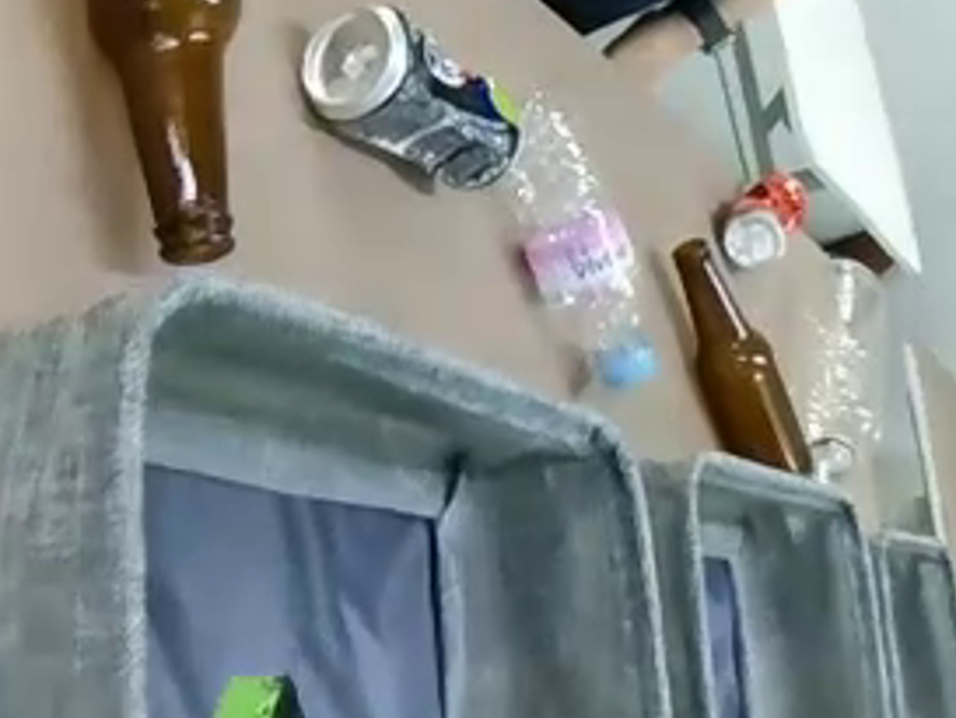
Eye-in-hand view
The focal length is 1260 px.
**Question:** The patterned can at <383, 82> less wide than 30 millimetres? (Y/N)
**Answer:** N

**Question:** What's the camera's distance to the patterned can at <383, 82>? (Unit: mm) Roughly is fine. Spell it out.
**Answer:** five hundred seven millimetres

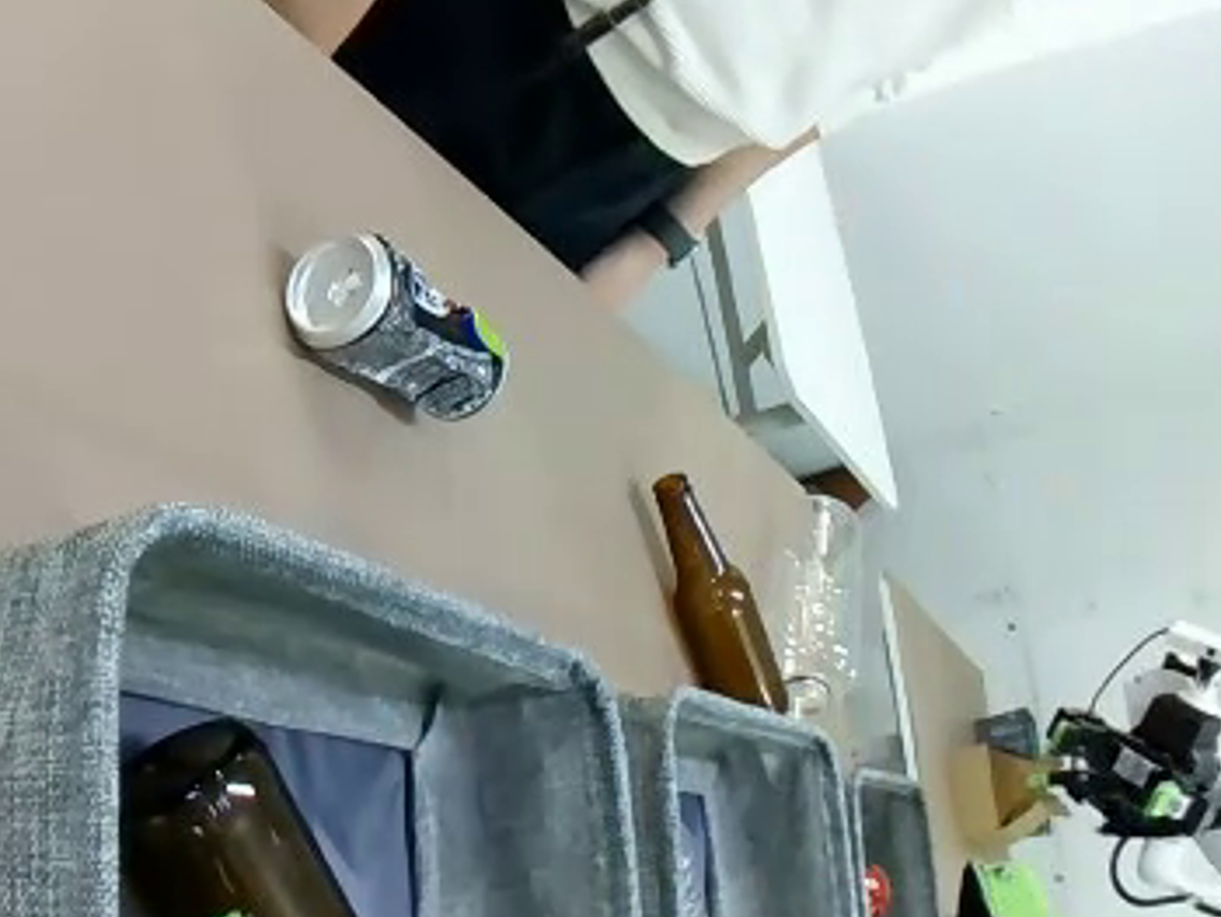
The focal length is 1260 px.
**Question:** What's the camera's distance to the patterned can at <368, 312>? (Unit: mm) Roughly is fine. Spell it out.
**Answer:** five hundred one millimetres

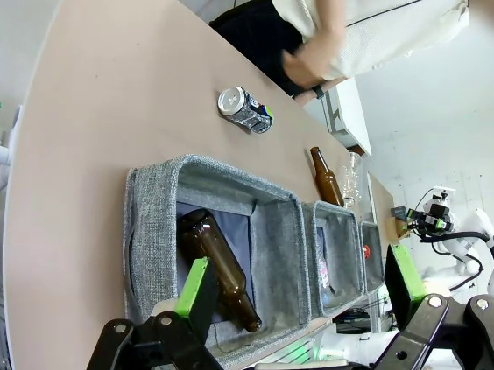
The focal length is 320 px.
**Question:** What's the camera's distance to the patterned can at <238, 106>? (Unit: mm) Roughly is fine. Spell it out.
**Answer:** five hundred one millimetres

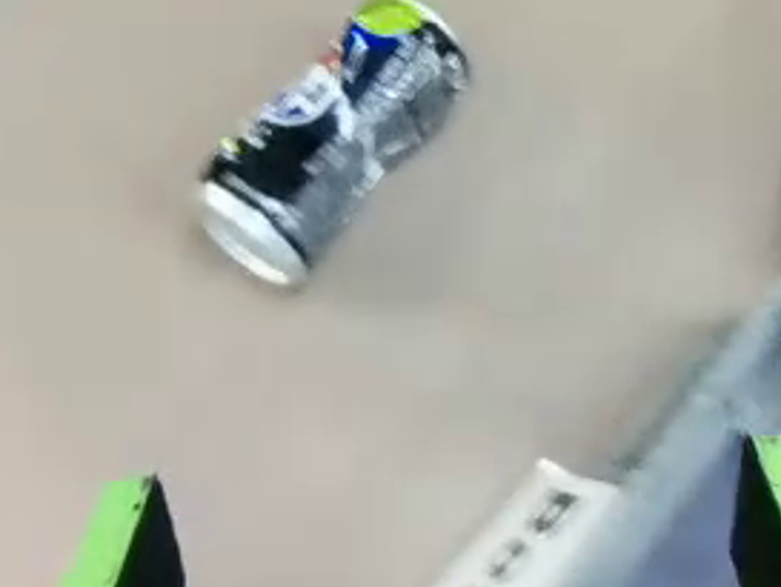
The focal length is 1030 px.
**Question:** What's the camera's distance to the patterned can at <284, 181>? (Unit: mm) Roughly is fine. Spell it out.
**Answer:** three hundred fifty-six millimetres

